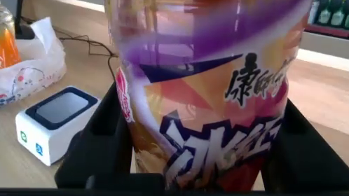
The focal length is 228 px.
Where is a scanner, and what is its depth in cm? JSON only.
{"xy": [60, 122], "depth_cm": 33.5}
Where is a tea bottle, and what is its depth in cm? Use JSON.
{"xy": [209, 69], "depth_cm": 6.0}
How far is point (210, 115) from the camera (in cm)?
6.6
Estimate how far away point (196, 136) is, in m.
0.069
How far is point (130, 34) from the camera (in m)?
0.062
